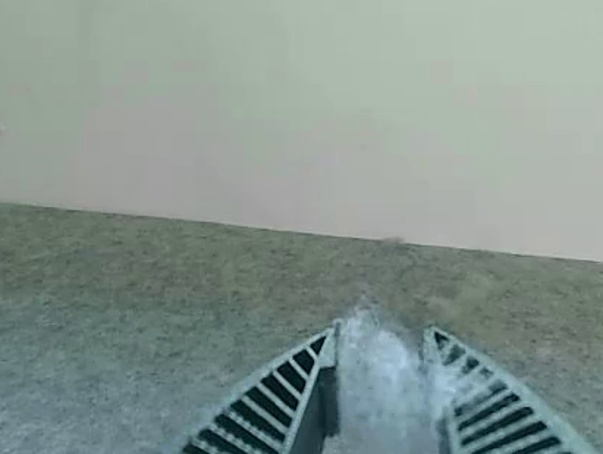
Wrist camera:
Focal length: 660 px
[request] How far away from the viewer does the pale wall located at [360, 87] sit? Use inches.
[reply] It's roughly 17.0 inches from the lens.
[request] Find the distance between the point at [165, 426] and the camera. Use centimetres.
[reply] Around 32.3 centimetres.
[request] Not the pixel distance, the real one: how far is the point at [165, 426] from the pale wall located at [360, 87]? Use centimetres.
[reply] About 23.9 centimetres, straight-line.
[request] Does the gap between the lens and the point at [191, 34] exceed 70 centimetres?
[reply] no
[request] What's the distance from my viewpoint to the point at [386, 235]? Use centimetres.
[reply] Somewhere near 47.9 centimetres.
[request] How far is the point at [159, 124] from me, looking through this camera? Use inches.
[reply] Maybe 18.7 inches.
